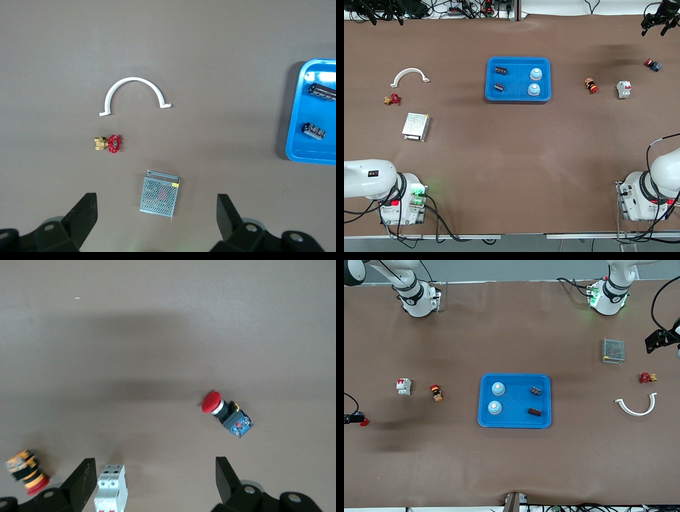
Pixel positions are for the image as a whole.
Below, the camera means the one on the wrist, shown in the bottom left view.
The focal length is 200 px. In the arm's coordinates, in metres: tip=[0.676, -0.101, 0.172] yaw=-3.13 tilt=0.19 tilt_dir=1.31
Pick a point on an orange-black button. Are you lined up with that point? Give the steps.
Orange-black button: pixel (24, 470)
Where the gripper would land: (167, 391)
Gap right in the image ~ -0.254 m
Gap up in the image ~ -0.140 m
Image right, in the arm's axes = (cos(yaw), sin(yaw)) = (cos(-3.13), sin(-3.13)) = (-1.000, -0.012)
Image up, in the arm's axes = (-sin(yaw), cos(yaw)) = (0.012, -1.000)
Move = gap right * image right + gap up * image up = -0.254 * (-1.000, -0.012) + (-0.140) * (0.012, -1.000) = (0.252, 0.143) m
Goal = tip + move = (0.676, -0.101) + (0.252, 0.143) = (0.928, 0.042) m
Distance to move = sqrt(0.252**2 + 0.143**2) = 0.290 m
Lined up (within 0.02 m)? 0.290 >= 0.02, so no
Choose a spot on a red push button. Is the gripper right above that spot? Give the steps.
Red push button: pixel (225, 412)
Where the gripper would land: (167, 391)
Gap right in the image ~ 0.092 m
Gap up in the image ~ -0.024 m
Image right, in the arm's axes = (cos(yaw), sin(yaw)) = (cos(-3.13), sin(-3.13)) = (-1.000, -0.012)
Image up, in the arm's axes = (-sin(yaw), cos(yaw)) = (0.012, -1.000)
Move = gap right * image right + gap up * image up = 0.092 * (-1.000, -0.012) + (-0.024) * (0.012, -1.000) = (-0.092, 0.023) m
Goal = tip + move = (0.676, -0.101) + (-0.092, 0.023) = (0.584, -0.078) m
Distance to move = sqrt((-0.092)**2 + 0.023**2) = 0.095 m
Lined up (within 0.02 m)? 0.095 >= 0.02, so no
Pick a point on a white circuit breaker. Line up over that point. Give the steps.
White circuit breaker: pixel (110, 488)
Where the gripper would land: (167, 391)
Gap right in the image ~ -0.096 m
Gap up in the image ~ -0.162 m
Image right, in the arm's axes = (cos(yaw), sin(yaw)) = (cos(-3.13), sin(-3.13)) = (-1.000, -0.012)
Image up, in the arm's axes = (-sin(yaw), cos(yaw)) = (0.012, -1.000)
Move = gap right * image right + gap up * image up = -0.096 * (-1.000, -0.012) + (-0.162) * (0.012, -1.000) = (0.094, 0.163) m
Goal = tip + move = (0.676, -0.101) + (0.094, 0.163) = (0.770, 0.062) m
Distance to move = sqrt(0.094**2 + 0.163**2) = 0.188 m
Lined up to begin with (within 0.02 m)? 0.188 >= 0.02, so no
